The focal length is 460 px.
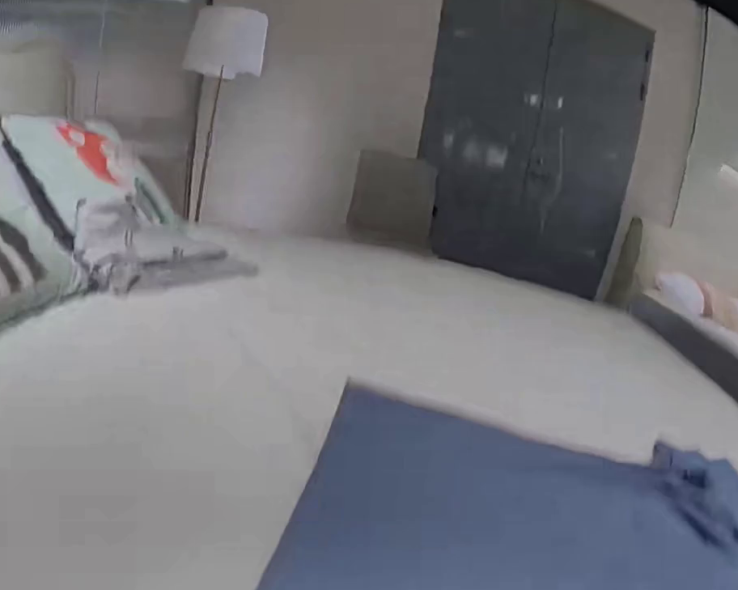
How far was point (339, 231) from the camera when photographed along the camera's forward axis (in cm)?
291.1

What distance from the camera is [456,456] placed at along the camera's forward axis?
0.419 m

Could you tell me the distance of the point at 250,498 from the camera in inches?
12.02

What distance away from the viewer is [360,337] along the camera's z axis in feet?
2.193

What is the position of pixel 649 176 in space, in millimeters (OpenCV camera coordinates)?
(1954, -933, 2880)

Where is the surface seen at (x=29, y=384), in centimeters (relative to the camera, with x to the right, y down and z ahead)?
(-34.6, 7.4, 37.9)

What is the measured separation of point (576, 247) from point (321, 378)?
2967 mm

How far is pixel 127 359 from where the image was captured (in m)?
0.469

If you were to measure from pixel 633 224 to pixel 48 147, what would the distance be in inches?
128.63

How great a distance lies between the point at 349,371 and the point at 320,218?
7.932 feet

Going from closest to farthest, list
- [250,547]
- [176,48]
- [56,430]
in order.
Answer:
1. [250,547]
2. [56,430]
3. [176,48]

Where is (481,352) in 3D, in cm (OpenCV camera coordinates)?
(17.9, 8.6, 72.5)

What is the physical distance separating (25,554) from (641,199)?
3574mm

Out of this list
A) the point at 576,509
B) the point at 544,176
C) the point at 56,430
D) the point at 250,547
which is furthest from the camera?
the point at 544,176

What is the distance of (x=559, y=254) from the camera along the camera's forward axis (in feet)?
10.023

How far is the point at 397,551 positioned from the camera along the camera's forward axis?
0.941 ft

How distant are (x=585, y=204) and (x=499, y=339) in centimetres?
258.1

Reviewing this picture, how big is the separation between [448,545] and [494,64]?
301.8 cm

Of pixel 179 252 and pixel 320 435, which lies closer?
pixel 320 435

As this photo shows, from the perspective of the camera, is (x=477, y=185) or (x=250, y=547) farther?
(x=477, y=185)

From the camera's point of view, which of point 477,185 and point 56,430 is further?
point 477,185

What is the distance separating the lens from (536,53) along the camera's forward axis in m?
2.685

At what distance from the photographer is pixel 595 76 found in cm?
271.4
